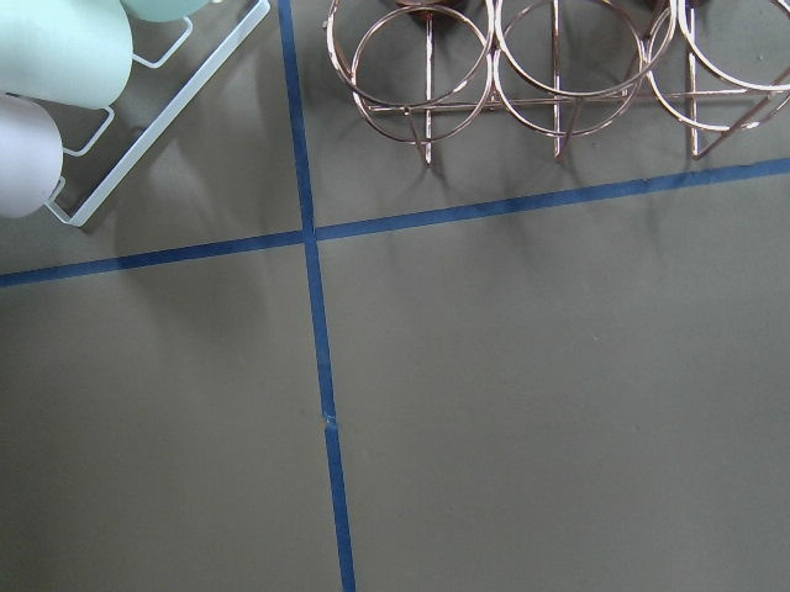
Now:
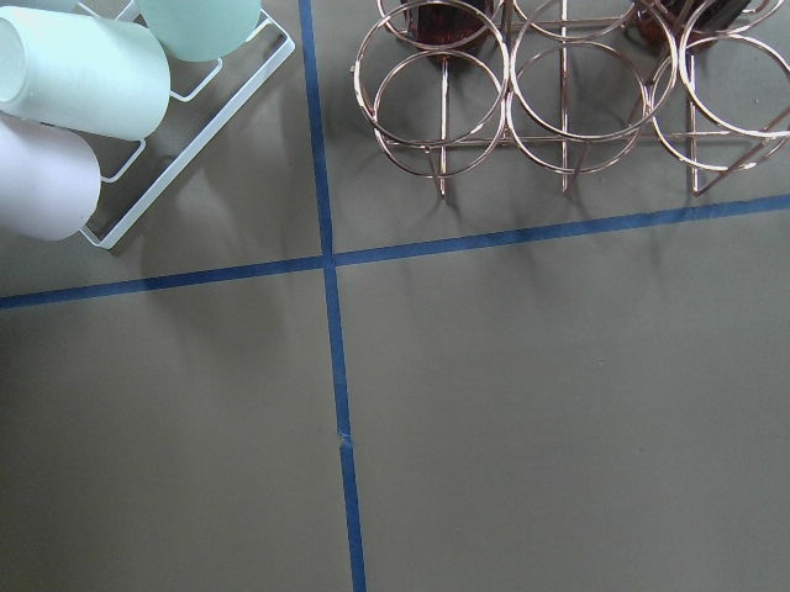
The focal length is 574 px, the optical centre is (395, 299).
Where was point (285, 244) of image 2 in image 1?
[264, 219]
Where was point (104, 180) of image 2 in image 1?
[70, 153]
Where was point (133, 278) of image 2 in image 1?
[107, 257]
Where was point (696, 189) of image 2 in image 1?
[696, 152]
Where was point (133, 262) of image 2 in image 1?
[106, 240]
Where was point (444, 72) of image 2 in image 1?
[429, 31]
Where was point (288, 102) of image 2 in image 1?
[263, 67]
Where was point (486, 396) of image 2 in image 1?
[476, 374]
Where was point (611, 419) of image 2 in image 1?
[607, 397]
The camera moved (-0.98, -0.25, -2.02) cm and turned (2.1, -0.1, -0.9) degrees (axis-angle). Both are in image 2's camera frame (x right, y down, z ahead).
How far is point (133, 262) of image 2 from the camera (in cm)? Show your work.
Match in image 1: (106, 240)
Lens distortion: small
With the camera's turn undone = (106, 240) rotated by (-2.1, 0.1, 0.9) degrees = (109, 257)
Parallax in x = 109 - 133 = -24 px
Pixels from centre = 109 - 395 = -286 px
Depth = (focal length * move right - pixels from centre * move ahead) / parallax = (574 * (-0.98) - (-286) * (-2.02)) / (-24) = (-562.52 - 577.72) / (-24) = -1140.24 / (-24) = 47.5 cm
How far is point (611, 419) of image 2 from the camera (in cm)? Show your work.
Match in image 1: (607, 397)
Lens distortion: small
With the camera's turn undone = (607, 397) rotated by (-2.1, 0.1, 0.9) degrees = (608, 422)
Parallax in x = 608 - 611 = -3 px, too small to triangulate
Depth by eye ≈ 39.8 cm
